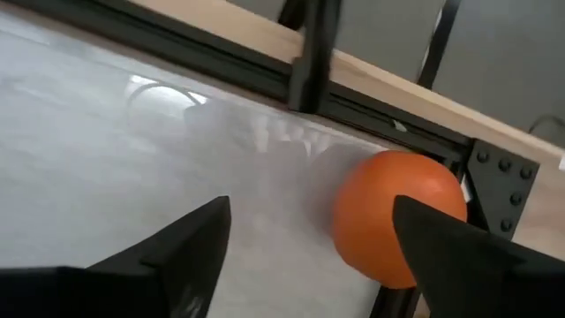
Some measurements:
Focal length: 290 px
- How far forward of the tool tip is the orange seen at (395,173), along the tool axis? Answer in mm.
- ~41 mm.
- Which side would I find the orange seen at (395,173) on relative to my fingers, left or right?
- Right.
